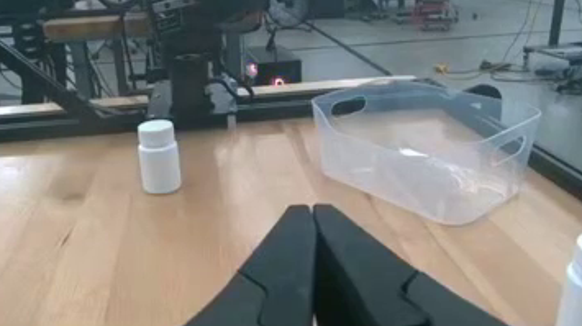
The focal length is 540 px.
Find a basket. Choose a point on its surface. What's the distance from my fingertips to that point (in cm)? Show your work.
Where the fingertips would meet: at (316, 243), depth: about 10.9 cm
Basket: at (459, 172), depth: about 46.5 cm
Ahead = object depth - fingertip depth = 46.5 - 10.9 = 35.6 cm
Right of the fingertips: about 15.9 cm
Down from the fingertips: about -0.1 cm
Distance = sqrt(ahead^2 + right^2 + down^2) = sqrt(35.6^2 + 15.9^2 + (-0.1)^2) = 39.0 cm
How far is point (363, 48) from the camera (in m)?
4.187
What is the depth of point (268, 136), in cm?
72.3
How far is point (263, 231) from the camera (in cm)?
48.1
